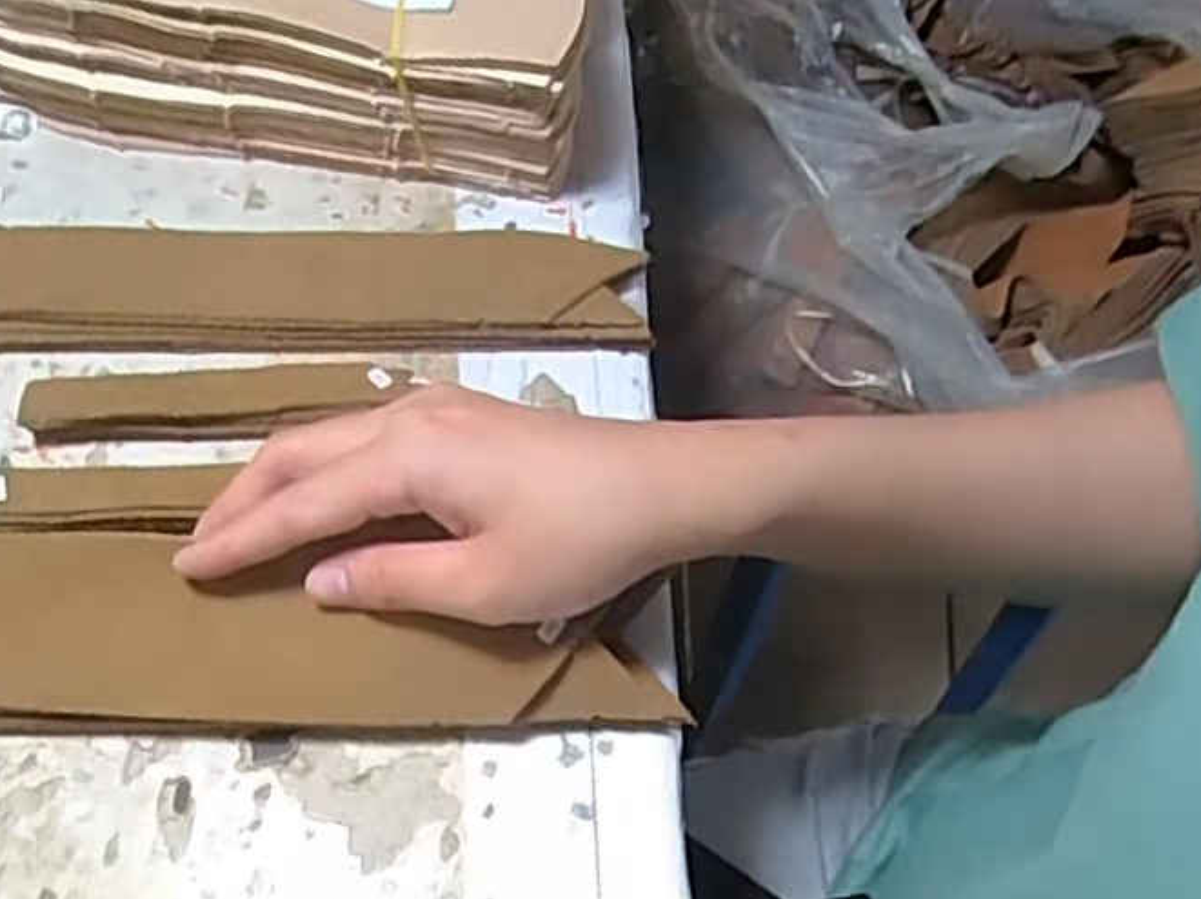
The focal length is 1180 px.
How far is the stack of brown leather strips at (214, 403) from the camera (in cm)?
39.2
